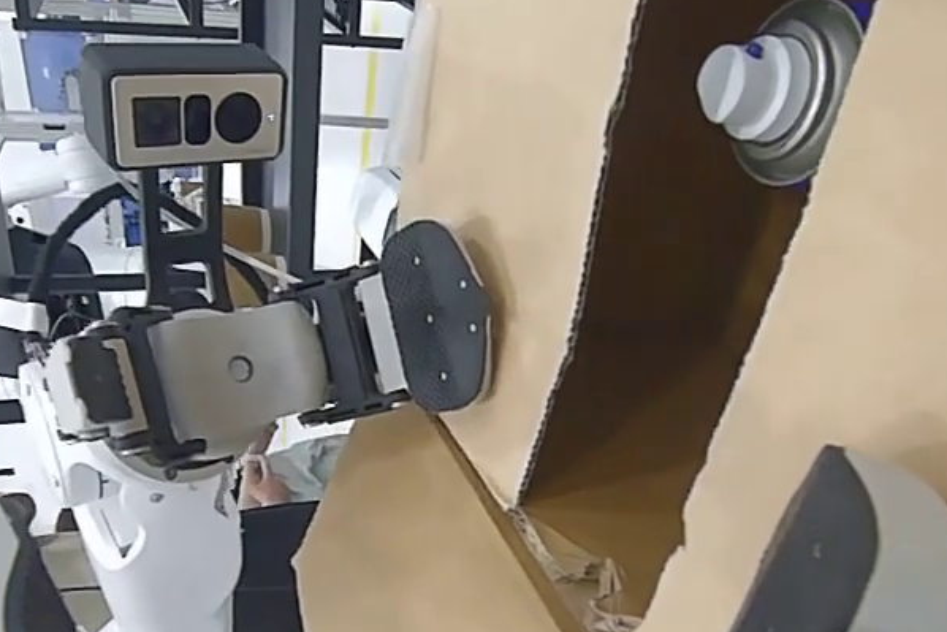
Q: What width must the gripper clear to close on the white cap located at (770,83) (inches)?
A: 1.0
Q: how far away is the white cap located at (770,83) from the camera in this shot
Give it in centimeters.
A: 16.1
